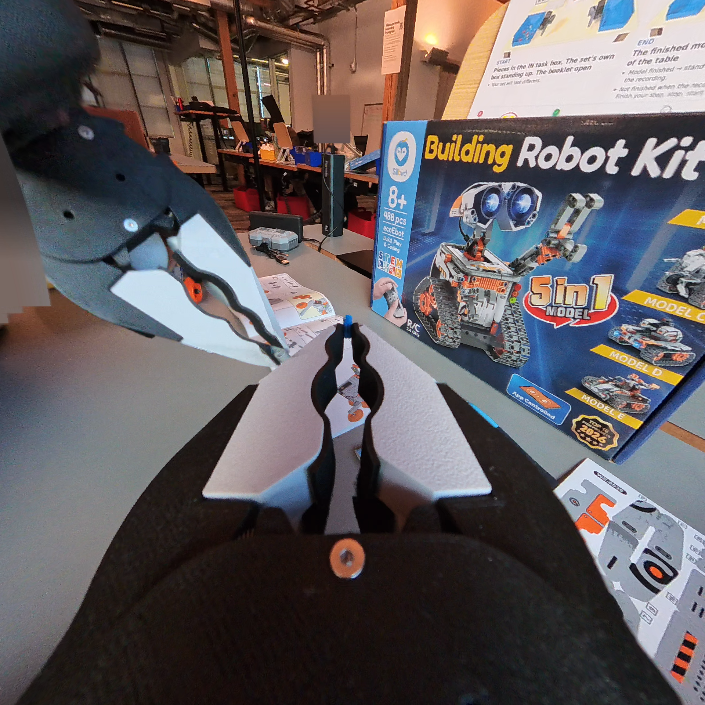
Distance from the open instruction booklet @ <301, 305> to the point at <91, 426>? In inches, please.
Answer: Roughly 10.1 inches in a straight line.
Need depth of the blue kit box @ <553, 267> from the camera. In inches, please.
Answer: The depth is 8.9 inches.
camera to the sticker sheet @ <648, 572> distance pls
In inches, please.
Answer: That's 6.9 inches.
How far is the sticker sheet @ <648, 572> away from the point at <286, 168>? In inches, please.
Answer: 146.0 inches
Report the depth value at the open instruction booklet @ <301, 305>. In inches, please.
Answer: Depth: 16.3 inches.
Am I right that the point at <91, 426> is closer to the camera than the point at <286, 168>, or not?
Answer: yes
